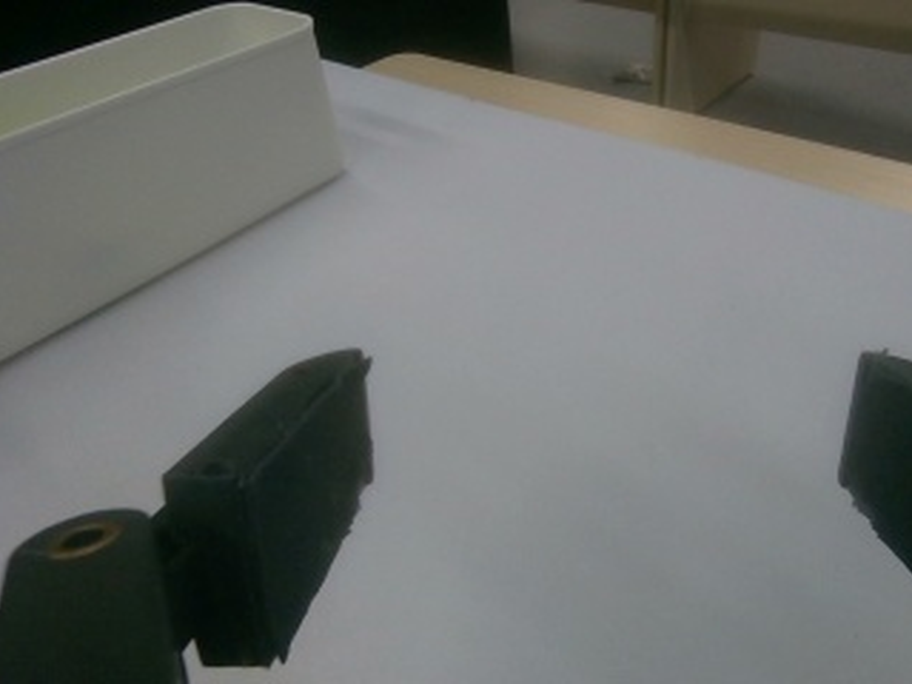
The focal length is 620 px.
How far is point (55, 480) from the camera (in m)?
0.25
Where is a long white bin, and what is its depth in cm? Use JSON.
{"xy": [132, 146], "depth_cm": 30.6}
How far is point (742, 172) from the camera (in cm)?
38.5
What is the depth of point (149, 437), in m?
0.26
